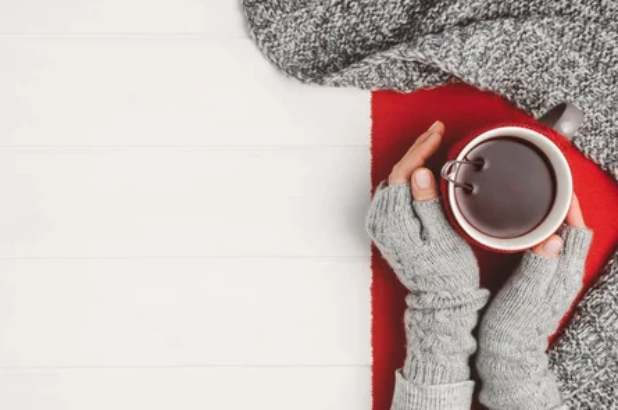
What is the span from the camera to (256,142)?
0.73 metres

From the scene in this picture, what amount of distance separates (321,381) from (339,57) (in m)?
0.34

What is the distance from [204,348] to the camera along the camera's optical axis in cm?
73

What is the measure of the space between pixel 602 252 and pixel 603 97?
0.16m

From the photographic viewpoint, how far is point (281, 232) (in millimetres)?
731

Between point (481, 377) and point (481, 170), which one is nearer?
point (481, 170)

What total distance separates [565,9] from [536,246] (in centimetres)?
25

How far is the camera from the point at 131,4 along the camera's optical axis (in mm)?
737

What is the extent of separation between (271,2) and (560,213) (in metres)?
0.36

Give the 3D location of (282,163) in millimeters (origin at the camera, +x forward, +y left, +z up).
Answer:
(735, 28, 45)

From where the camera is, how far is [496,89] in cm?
71

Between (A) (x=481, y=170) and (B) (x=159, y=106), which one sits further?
(B) (x=159, y=106)

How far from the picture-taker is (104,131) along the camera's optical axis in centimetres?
73

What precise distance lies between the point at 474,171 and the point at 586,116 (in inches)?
7.4

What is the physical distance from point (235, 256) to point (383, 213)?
0.17 m

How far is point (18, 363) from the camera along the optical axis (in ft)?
2.37

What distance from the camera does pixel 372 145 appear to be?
2.42ft

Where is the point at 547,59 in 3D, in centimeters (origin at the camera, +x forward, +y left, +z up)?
(71, -24, 15)

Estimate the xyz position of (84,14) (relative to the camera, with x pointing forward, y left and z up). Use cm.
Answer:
(73, 24, 21)

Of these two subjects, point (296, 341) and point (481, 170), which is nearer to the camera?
point (481, 170)

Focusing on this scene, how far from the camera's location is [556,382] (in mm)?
710
